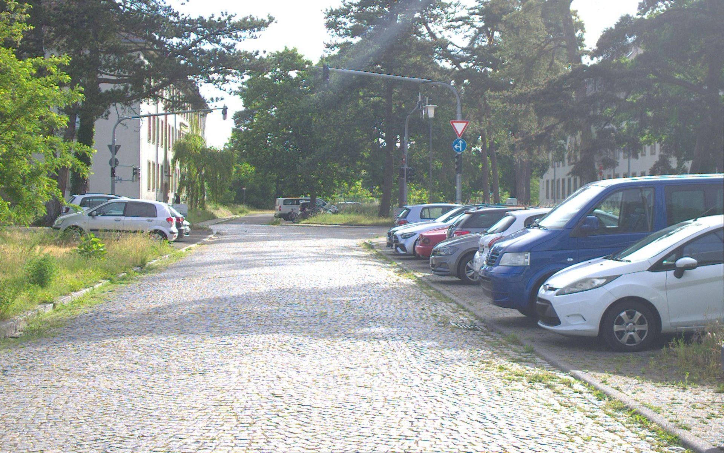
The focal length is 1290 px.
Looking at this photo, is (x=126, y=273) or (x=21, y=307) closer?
(x=21, y=307)

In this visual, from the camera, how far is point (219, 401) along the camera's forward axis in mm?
9821

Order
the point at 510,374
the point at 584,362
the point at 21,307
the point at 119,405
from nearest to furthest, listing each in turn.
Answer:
1. the point at 119,405
2. the point at 510,374
3. the point at 584,362
4. the point at 21,307

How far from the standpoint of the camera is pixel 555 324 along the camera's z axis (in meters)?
14.8

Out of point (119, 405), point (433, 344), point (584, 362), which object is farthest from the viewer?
point (433, 344)

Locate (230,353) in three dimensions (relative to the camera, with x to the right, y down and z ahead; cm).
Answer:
(-130, 132, 1298)

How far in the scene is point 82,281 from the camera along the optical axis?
21.0 metres

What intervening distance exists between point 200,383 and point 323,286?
1218cm

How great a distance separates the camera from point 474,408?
9856mm

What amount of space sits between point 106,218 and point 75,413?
99.3 ft

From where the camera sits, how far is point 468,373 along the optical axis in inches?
474

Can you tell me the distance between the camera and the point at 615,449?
8.57 meters

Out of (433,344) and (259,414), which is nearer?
(259,414)

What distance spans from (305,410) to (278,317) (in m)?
7.50

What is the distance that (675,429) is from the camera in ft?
30.1

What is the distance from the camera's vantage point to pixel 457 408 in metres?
9.85

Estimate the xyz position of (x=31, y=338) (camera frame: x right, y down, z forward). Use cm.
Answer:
(-385, 136, 1516)

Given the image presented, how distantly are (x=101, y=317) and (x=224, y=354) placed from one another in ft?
16.4

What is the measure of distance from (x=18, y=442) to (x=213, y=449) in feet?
4.24

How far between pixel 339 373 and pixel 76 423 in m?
3.23

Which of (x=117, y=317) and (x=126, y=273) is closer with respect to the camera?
(x=117, y=317)

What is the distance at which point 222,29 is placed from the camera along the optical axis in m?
59.3

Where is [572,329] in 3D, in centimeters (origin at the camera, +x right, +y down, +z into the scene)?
(234, 117, 1420)
